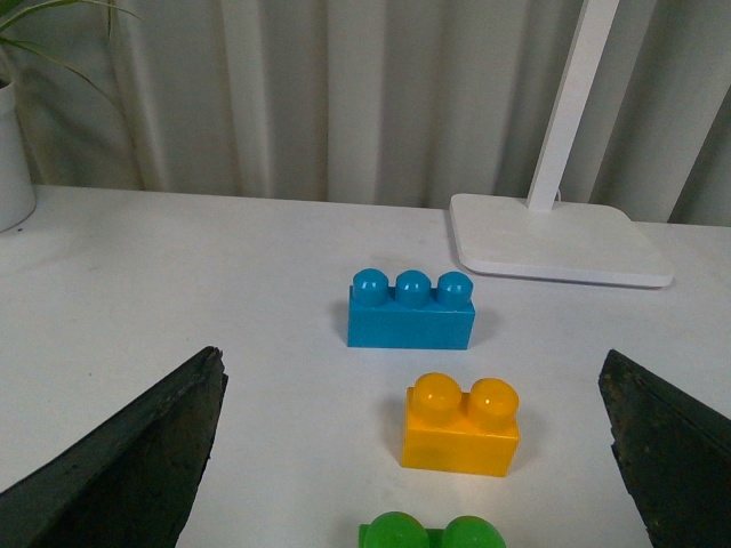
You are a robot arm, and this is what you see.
1. is pixel <271, 392> further away than 80 centimeters from cam
(yes/no)
No.
2. Pixel <533, 77> is how far from the camera, in cm?
Approximately 55.4 centimeters.
3. Work out how far pixel <640, 177> is from pixel <311, 72>. Report lengths in cm.
Approximately 45.3 centimeters.
4. From this vantage point, how far off is pixel <146, 276>, in cm?
Approximately 42.5 centimeters.
5. Pixel <640, 177>: less than 40 centimeters from camera? (yes/no)
No.
